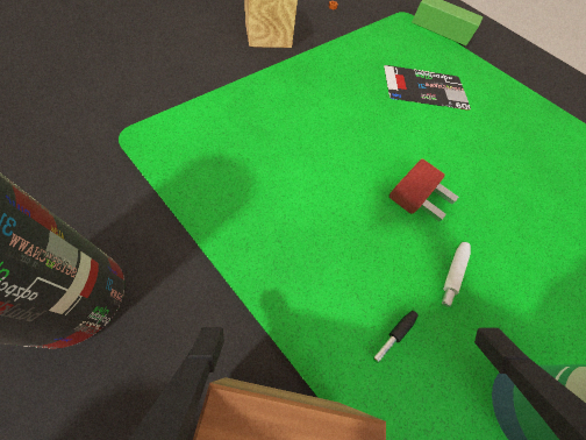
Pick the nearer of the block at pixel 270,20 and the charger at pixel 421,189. That would be the charger.
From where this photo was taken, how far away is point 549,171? Depth: 25.2 centimeters.
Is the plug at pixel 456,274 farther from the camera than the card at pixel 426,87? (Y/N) N
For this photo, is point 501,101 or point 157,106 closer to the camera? Point 157,106 is closer.
